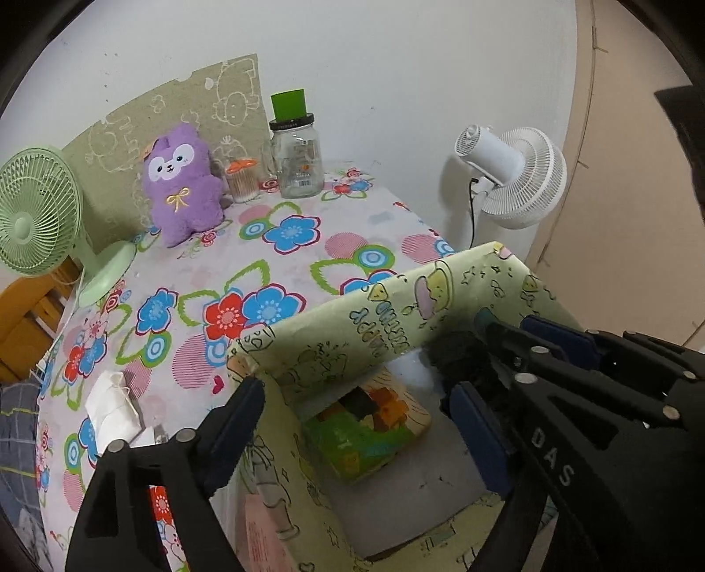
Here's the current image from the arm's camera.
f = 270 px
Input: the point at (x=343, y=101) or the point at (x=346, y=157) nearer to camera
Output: The point at (x=343, y=101) is nearer.
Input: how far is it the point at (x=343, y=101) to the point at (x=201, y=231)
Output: Roughly 385 mm.
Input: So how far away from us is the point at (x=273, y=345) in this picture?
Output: Looks like 138 mm.
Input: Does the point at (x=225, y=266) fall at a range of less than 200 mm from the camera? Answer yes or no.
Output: No
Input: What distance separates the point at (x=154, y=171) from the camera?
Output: Approximately 319 mm.
